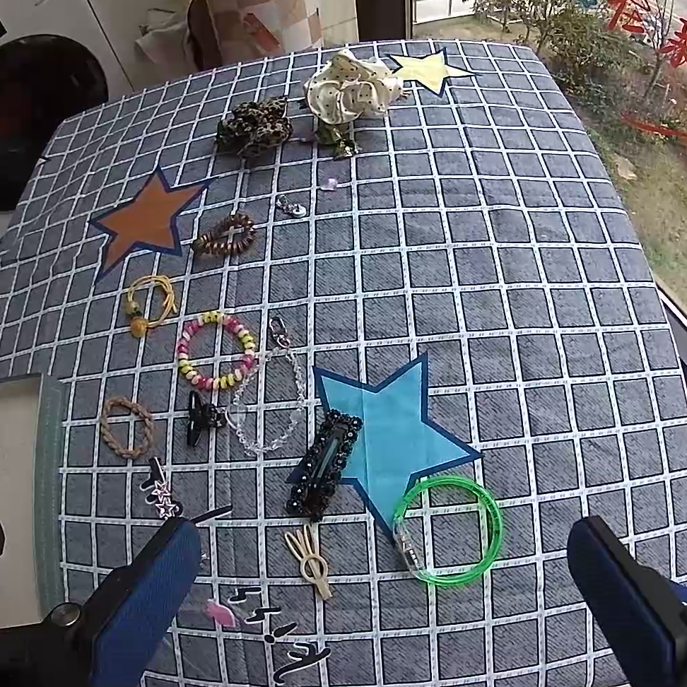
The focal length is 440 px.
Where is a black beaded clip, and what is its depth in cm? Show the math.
Pixel: (321, 468)
Opposite edges: (301, 515), (343, 413)
Size in the image = sqrt((343 - 301)^2 + (515 - 413)^2) = 110 px
Physical size: about 7.9 cm
Depth = focal length * physical size / size in the image = 440 * 7.9 / 110 = 31.6 cm
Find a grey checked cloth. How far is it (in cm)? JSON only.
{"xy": [473, 239], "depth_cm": 35.8}
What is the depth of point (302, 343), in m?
0.34
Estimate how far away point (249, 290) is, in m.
0.35
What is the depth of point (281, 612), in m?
0.28
